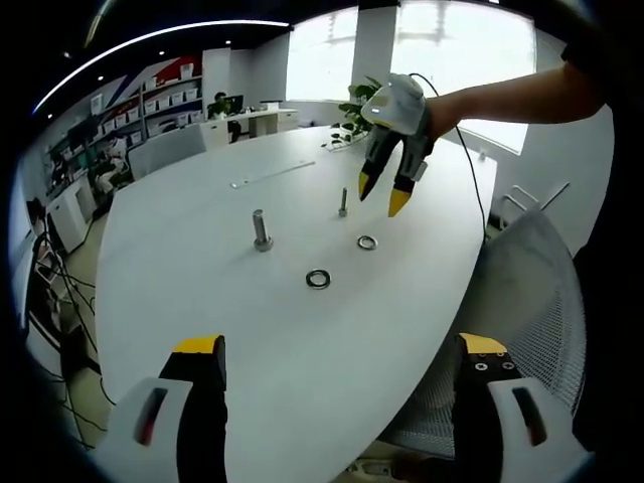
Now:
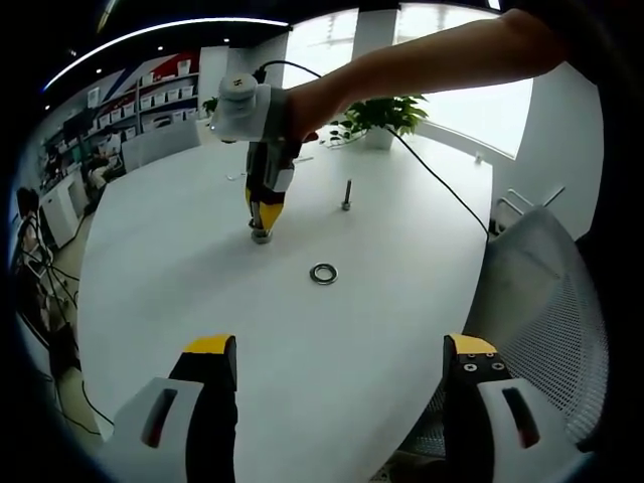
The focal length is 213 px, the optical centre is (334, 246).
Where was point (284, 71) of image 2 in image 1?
[287, 72]
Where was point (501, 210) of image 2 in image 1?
[505, 207]
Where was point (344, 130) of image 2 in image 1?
[345, 132]
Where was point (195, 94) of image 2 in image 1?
[199, 96]
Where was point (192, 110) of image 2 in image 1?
[197, 112]
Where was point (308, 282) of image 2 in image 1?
[304, 287]
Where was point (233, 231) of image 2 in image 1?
[237, 239]
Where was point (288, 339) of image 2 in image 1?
[284, 338]
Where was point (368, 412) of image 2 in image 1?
[353, 404]
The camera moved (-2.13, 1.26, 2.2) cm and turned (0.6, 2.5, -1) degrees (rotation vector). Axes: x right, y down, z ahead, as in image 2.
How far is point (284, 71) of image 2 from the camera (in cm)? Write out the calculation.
Same point in image 1: (287, 72)
Lens distortion: too large to triangulate
Estimated depth ≈ 313.6 cm
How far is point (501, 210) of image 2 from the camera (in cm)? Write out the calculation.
Same point in image 1: (505, 207)
Lens distortion: too large to triangulate
Estimated depth ≈ 122.9 cm
